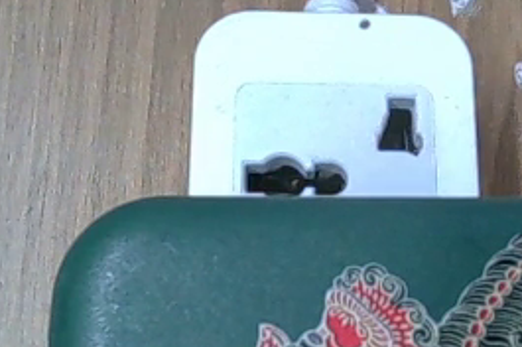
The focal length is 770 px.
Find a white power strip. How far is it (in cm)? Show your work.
Position in the image: (312, 105)
Edges: (194, 104), (473, 104)
Span in pixels = 473 - 194 = 279 px
Real span: about 4.8 cm
Depth = focal length * real span / span in pixels = 770 * 4.8 / 279 = 13.2 cm
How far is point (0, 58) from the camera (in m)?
0.161
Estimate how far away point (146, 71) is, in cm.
16.3
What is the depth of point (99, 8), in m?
0.166
